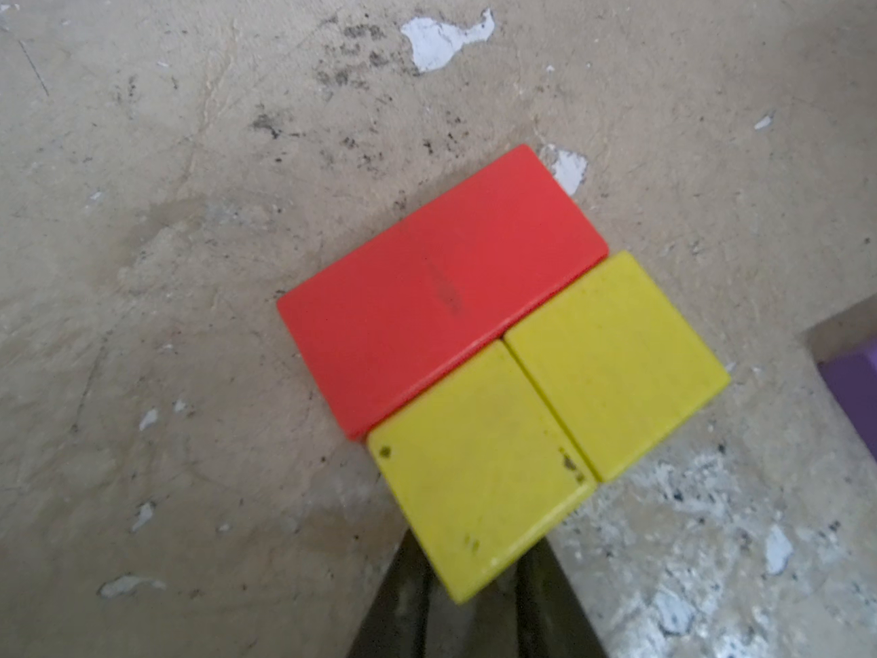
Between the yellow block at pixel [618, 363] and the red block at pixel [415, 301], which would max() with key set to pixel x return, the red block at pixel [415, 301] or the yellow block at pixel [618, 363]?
the yellow block
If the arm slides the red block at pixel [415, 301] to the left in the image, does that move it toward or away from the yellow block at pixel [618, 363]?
away from
